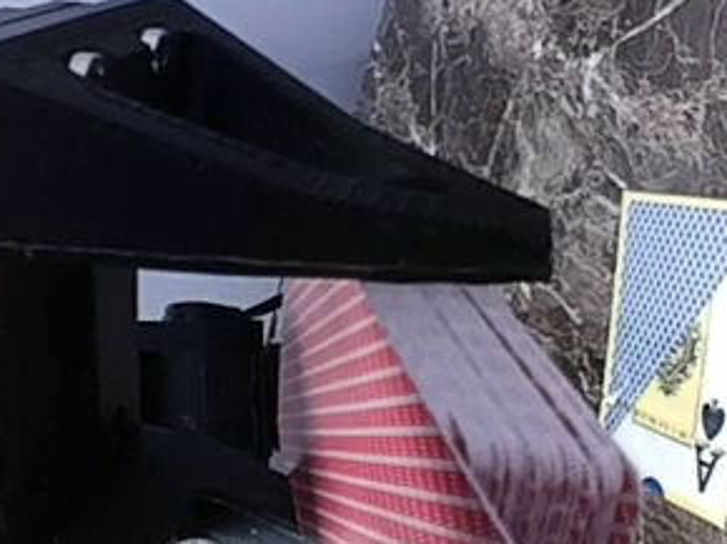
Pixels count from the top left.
Checking: how far is pixel [161, 26] from pixel [455, 174]?
(A) 3 cm
(B) 7 cm
(C) 10 cm
(D) 5 cm
D
Pixel [226, 91] and pixel [632, 404]: which of them is farther from the lens?
(A) pixel [226, 91]
(B) pixel [632, 404]
B
Quick one: depth of pixel [455, 174]?
(A) 59 cm
(B) 12 cm
(C) 20 cm
(D) 34 cm
B
Along the viewing direction, how far away is pixel [485, 48]?
(A) 40 cm
(B) 21 cm
(C) 11 cm
A
In this picture, how far from the camera is pixel [161, 26]?
(A) 12 cm
(B) 20 cm
(C) 33 cm
(D) 8 cm
A
Guess how far pixel [698, 269] is from the lens.
(A) 11 cm
(B) 2 cm
(C) 23 cm
(D) 5 cm
C
Pixel [394, 354] to pixel [485, 48], how far?
(A) 33 cm
(B) 16 cm
A
